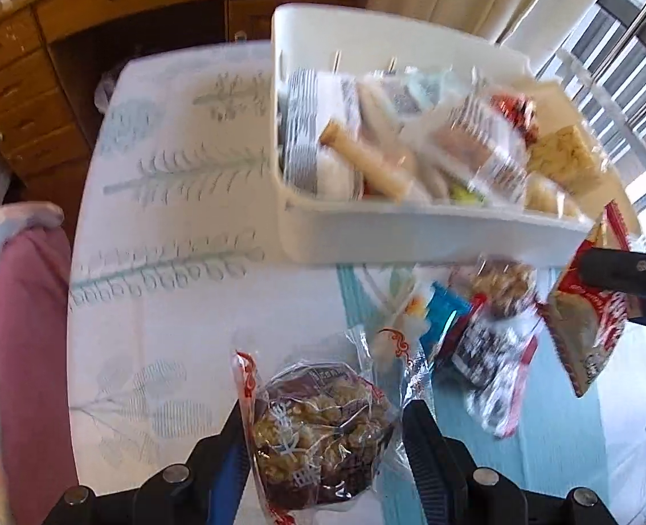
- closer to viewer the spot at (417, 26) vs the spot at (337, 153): the spot at (337, 153)
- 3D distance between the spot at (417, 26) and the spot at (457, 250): 24.3 centimetres
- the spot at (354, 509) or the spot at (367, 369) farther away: the spot at (354, 509)
